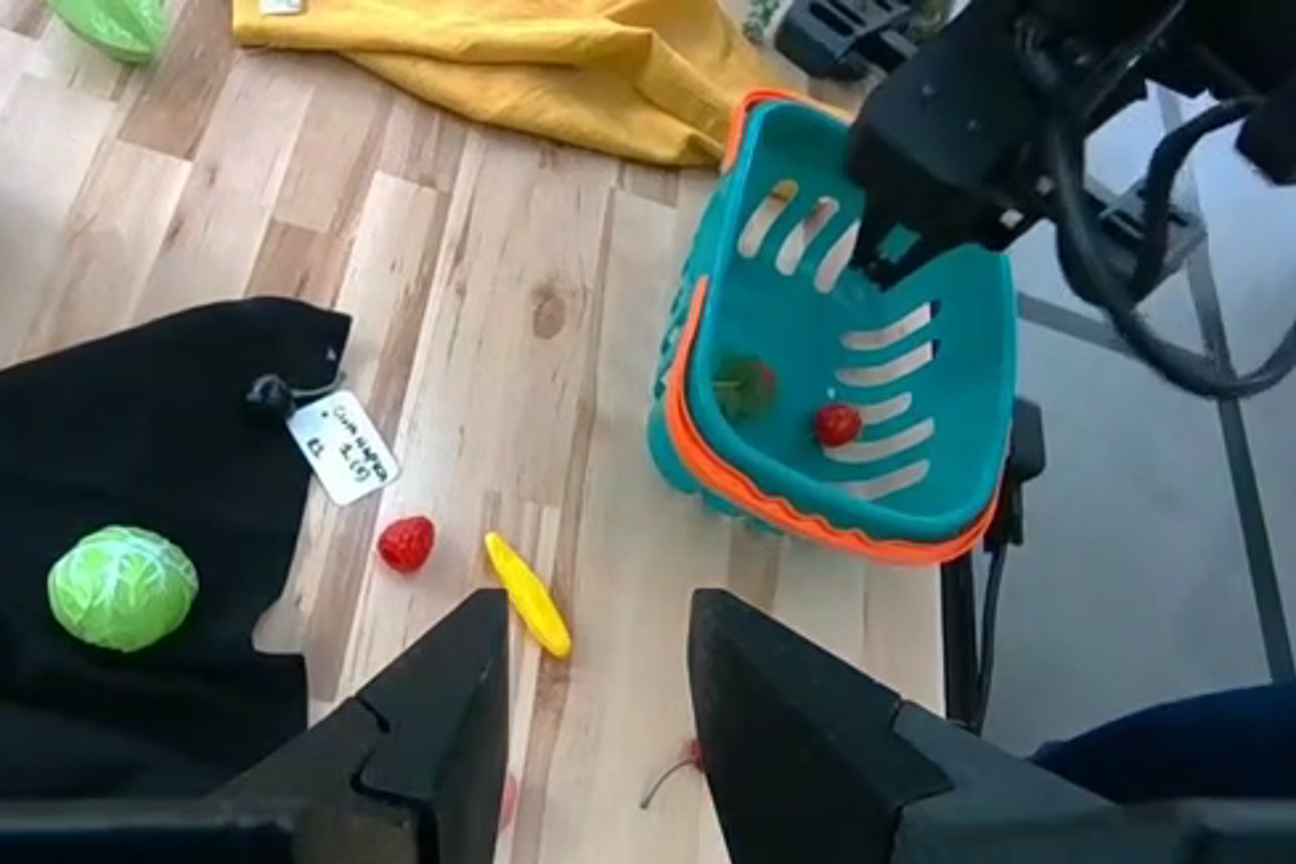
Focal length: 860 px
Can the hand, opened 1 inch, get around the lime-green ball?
No.

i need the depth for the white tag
Close to 16.0 inches.

